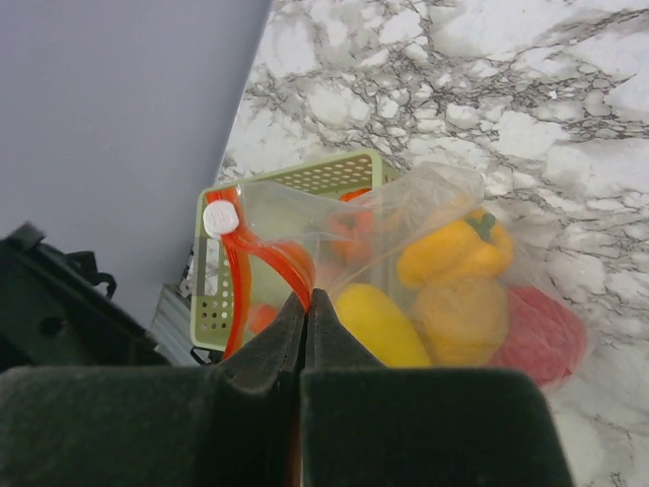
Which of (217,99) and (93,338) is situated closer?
(93,338)

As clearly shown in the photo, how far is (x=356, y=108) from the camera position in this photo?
494mm

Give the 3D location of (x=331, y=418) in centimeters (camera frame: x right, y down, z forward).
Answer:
(0.0, 1.4, 3.1)

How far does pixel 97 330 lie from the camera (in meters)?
0.18

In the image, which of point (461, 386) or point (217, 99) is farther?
point (217, 99)

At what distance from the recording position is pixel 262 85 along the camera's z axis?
0.62 metres

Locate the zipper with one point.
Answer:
(266,254)

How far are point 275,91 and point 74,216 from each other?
13.97 inches

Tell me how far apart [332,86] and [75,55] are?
343 mm

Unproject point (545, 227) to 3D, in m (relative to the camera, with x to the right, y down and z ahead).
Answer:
(0.190, -0.016, 0.345)

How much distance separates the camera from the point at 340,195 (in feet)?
1.63

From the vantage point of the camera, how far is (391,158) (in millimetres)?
453

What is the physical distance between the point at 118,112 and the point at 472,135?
1.625 feet

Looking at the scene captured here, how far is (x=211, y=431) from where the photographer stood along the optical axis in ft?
0.11

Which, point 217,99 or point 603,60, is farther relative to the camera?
point 217,99

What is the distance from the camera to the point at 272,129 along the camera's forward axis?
59.2 cm

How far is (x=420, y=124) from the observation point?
43.5cm

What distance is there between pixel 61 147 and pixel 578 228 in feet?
2.07

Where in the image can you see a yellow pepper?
[451, 249]
